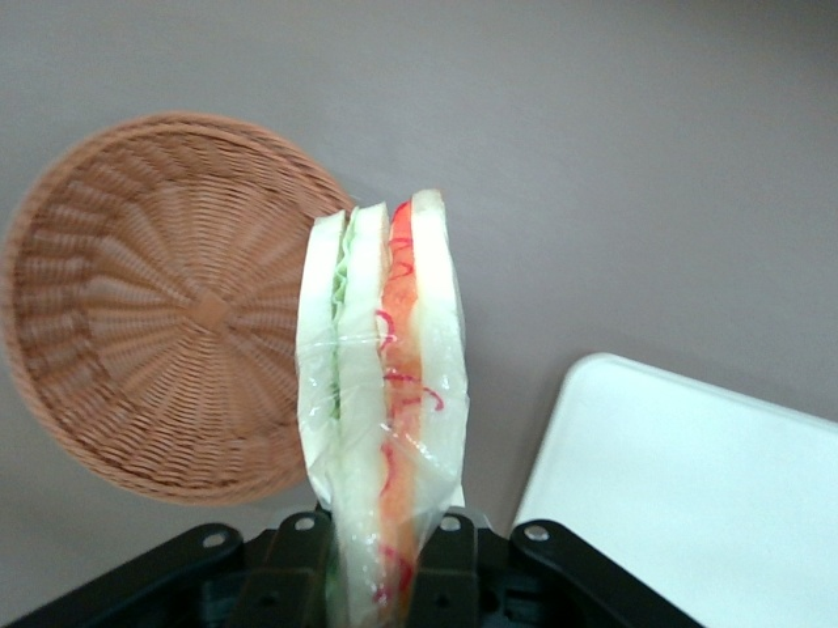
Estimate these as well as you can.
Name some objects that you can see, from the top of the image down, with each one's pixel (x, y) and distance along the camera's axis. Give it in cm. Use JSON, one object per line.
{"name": "brown wicker basket", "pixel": [153, 272], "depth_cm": 41.3}
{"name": "white cutting board", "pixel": [723, 503], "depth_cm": 44.8}

